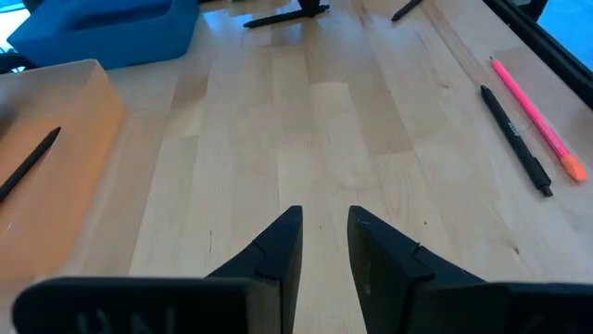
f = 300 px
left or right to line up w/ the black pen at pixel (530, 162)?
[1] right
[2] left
1
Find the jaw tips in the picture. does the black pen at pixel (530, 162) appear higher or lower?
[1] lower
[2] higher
2
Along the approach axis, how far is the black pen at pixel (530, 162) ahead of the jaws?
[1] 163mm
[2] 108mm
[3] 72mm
1
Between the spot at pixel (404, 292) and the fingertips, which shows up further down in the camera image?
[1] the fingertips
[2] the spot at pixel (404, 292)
2
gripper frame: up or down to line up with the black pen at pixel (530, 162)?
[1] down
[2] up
1
